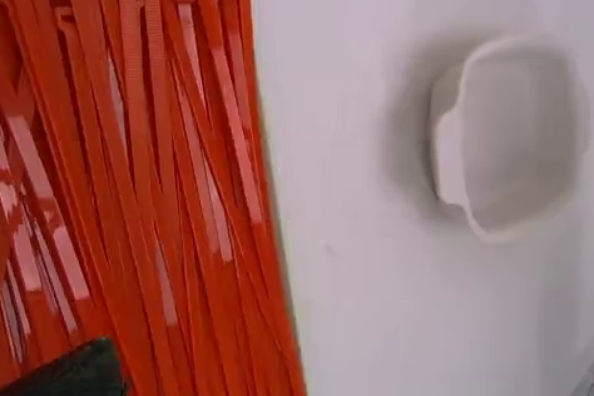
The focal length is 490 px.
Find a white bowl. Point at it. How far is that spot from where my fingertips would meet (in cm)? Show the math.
Where the fingertips would meet: at (361, 361), depth ≈ 9.5 cm
White bowl: at (508, 107), depth ≈ 42.4 cm
Ahead = object depth − fingertip depth = 42.4 − 9.5 = 32.9 cm
Right of the fingertips ≈ 12.9 cm
Down from the fingertips ≈ -10.1 cm
Distance = √(ahead² + right² + down²) = √(32.9² + 12.9² + (-10.1)²) = 36.8 cm
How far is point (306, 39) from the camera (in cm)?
27.3
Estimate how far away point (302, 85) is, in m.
0.27
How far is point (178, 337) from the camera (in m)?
0.22
